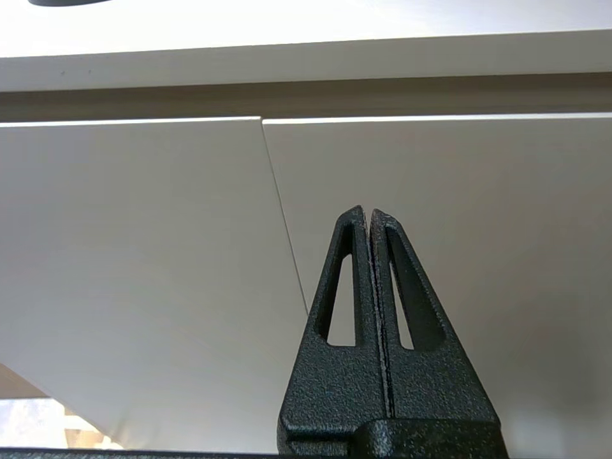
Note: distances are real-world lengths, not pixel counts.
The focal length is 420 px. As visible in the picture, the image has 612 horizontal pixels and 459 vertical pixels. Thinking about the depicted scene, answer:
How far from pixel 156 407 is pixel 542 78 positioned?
0.762 metres

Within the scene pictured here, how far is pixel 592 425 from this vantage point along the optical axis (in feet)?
1.839

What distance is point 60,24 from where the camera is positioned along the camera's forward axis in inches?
13.15

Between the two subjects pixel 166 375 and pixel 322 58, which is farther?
pixel 166 375

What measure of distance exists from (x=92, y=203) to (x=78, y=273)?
0.414ft

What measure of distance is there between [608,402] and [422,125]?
19.29 inches

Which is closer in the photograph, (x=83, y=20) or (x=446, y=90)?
(x=446, y=90)

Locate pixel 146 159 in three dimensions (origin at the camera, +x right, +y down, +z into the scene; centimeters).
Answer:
(-12.8, -5.7, 34.4)

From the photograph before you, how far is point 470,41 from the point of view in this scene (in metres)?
0.245

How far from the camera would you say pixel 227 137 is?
31.7 centimetres

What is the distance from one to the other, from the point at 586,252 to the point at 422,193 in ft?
0.511

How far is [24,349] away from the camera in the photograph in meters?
0.643

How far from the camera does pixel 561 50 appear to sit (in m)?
0.239

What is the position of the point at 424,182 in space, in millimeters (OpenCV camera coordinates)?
(92, -36, 313)

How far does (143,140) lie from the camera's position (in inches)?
13.08

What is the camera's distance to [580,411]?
0.535 m

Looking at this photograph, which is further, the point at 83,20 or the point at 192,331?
the point at 192,331
